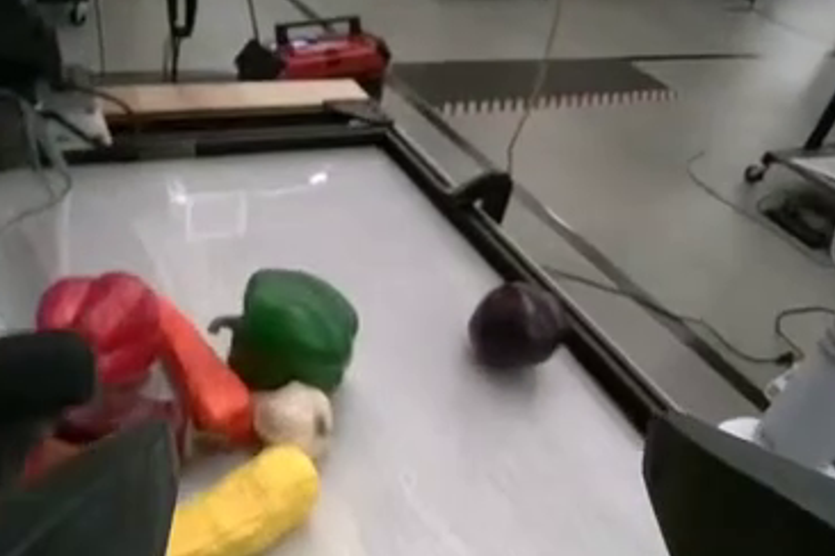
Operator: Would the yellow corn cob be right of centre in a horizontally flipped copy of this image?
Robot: yes
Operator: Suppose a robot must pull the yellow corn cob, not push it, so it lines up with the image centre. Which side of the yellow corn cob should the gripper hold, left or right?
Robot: right
